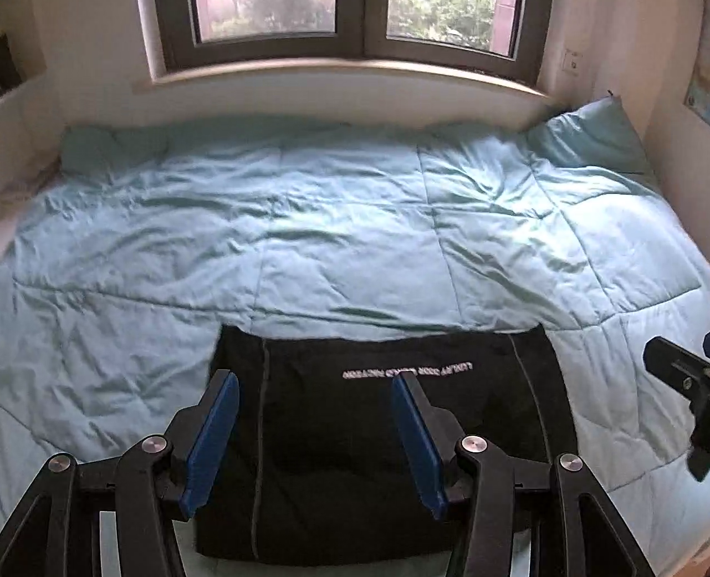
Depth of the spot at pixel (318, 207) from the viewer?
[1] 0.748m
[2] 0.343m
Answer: 1
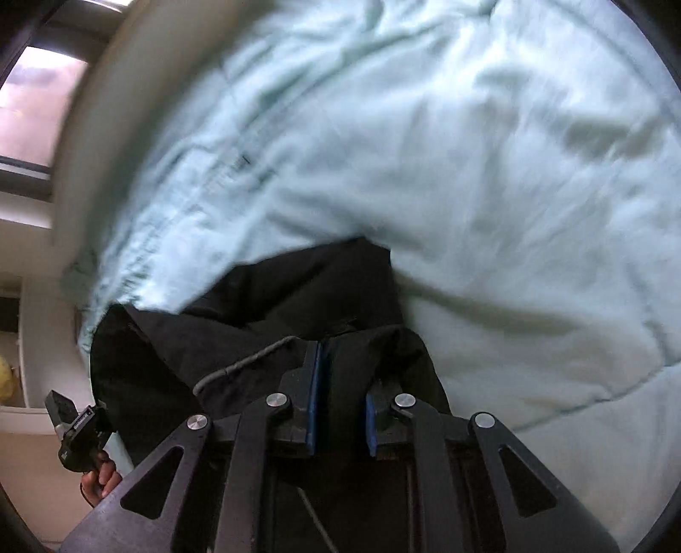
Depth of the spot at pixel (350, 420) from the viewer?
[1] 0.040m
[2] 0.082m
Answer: 2
